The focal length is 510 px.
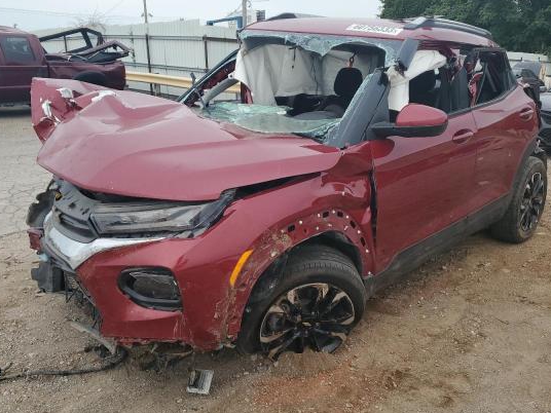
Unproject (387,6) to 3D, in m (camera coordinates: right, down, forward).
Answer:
(9.16, -16.40, 42.00)

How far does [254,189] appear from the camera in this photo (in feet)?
7.60

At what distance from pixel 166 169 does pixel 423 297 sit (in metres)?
2.20

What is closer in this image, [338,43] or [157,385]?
[157,385]

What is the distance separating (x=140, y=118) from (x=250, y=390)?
1.55 metres

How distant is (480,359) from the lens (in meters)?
2.86

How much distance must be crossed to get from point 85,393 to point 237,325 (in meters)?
0.91

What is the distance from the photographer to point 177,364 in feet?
8.93

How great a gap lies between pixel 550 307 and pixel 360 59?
214 centimetres

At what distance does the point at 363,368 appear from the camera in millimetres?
2744

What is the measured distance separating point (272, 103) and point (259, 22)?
628 mm

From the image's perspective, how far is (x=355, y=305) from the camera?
2.79 m

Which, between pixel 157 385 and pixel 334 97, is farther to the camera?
pixel 334 97

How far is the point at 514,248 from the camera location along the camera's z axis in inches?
177

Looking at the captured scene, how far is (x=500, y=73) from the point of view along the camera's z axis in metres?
4.20

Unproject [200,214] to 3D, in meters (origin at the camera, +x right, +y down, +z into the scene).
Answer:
(-0.32, 0.03, 2.16)

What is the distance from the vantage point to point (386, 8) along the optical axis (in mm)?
42090

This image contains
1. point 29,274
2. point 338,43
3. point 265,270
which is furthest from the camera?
point 29,274

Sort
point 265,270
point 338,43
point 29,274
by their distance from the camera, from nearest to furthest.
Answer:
point 265,270
point 338,43
point 29,274

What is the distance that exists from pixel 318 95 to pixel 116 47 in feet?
33.2

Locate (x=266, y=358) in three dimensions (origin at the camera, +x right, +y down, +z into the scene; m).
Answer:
(-0.05, 0.82, 2.72)

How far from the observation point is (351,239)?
2687mm

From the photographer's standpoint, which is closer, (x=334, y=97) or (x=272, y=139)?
(x=272, y=139)
